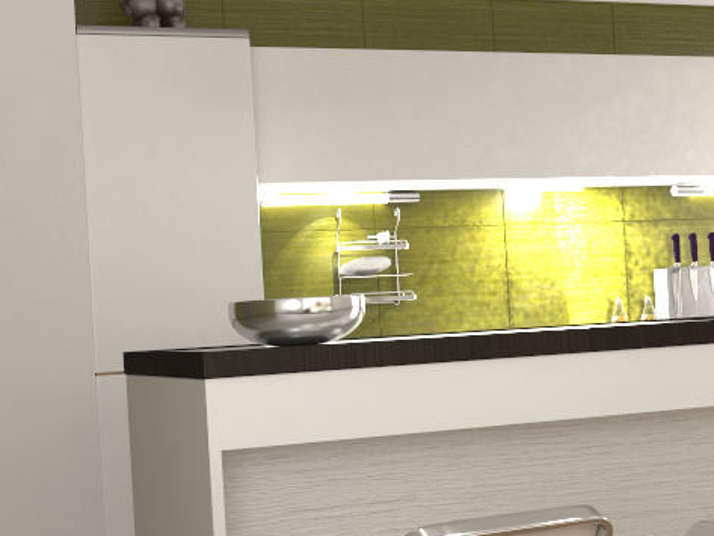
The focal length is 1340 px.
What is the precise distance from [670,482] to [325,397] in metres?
1.03

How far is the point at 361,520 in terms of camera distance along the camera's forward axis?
293cm

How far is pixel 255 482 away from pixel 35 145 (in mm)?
1464

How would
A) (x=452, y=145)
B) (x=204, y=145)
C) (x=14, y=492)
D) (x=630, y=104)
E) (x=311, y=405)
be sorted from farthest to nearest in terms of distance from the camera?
(x=630, y=104)
(x=452, y=145)
(x=204, y=145)
(x=14, y=492)
(x=311, y=405)

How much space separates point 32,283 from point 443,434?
1.41 meters

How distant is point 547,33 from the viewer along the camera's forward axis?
509 cm

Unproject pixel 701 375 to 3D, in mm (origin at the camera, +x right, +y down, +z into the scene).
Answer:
(777, 244, 3064)

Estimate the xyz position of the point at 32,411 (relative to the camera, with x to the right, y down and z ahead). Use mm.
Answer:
(-929, 410, 3780)

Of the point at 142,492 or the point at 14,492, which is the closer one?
the point at 142,492

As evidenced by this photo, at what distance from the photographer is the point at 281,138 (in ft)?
14.0

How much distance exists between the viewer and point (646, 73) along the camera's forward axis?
485 centimetres

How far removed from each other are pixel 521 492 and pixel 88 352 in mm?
1414

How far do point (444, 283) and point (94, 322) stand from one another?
1.47 meters

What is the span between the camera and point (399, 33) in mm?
4844

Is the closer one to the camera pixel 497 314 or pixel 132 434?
pixel 132 434

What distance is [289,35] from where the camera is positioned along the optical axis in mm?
4671

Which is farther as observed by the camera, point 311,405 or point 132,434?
point 132,434

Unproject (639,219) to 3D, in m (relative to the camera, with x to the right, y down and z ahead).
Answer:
(1.08, -0.18, 5.21)

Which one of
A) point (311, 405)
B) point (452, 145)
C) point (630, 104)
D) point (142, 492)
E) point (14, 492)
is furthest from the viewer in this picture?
point (630, 104)

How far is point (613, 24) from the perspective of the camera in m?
5.21

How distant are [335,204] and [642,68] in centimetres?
120

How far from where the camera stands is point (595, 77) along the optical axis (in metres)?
4.77

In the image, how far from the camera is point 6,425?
3.75 m
